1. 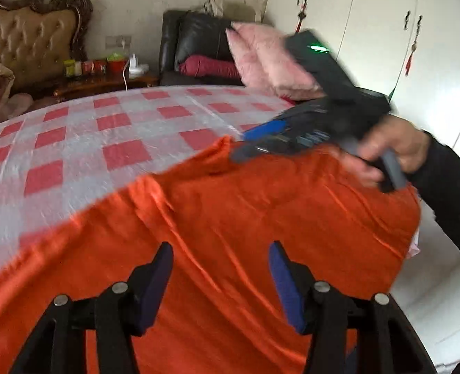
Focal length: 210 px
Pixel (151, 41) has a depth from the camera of 1152 millimetres.
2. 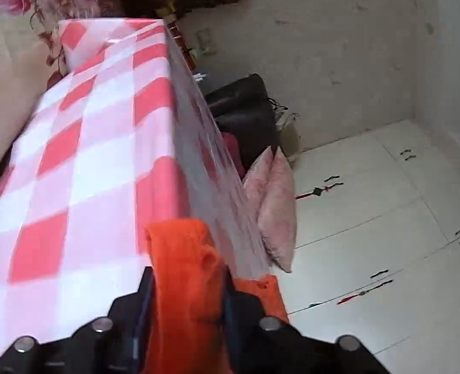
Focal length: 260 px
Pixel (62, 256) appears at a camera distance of 129 millimetres.
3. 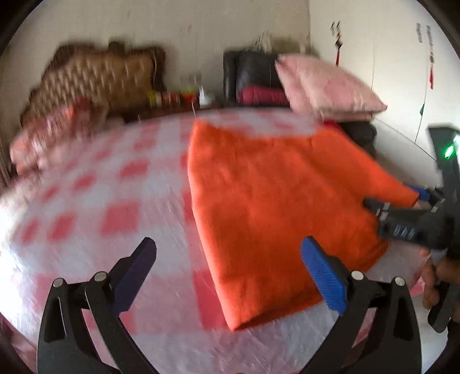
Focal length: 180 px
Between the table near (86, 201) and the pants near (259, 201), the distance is 236 millimetres.
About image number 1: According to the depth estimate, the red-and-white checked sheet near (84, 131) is 276 millimetres from the camera.
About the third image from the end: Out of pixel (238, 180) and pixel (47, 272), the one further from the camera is pixel (238, 180).
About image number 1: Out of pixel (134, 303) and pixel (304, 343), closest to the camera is pixel (134, 303).
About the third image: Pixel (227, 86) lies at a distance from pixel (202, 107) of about 261 millimetres.
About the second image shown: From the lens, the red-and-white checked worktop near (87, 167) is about 175 millimetres away.
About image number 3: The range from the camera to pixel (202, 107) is 1049 millimetres.
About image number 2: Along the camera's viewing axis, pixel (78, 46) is 421 millimetres out.
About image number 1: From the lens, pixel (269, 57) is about 854 millimetres away.
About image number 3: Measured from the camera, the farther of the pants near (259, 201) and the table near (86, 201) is the table.
